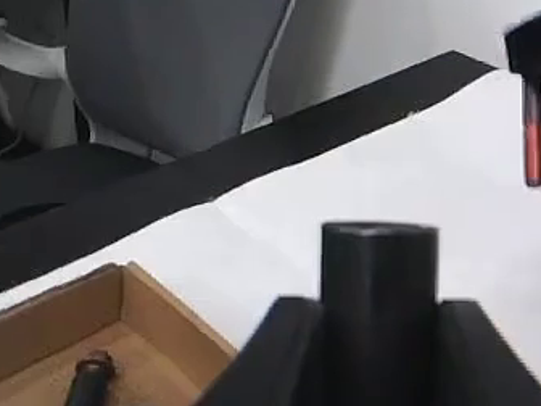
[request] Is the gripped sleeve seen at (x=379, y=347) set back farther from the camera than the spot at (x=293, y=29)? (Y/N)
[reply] N
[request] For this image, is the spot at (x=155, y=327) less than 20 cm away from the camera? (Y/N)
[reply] N
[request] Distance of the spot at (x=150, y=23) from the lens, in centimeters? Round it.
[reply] I'd say 102 cm.
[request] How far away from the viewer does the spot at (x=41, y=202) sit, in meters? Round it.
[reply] Looks like 1.12 m.
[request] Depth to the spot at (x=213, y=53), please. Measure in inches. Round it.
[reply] Somewhere near 37 in.
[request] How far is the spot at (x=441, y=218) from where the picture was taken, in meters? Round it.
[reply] I'd say 0.57 m.
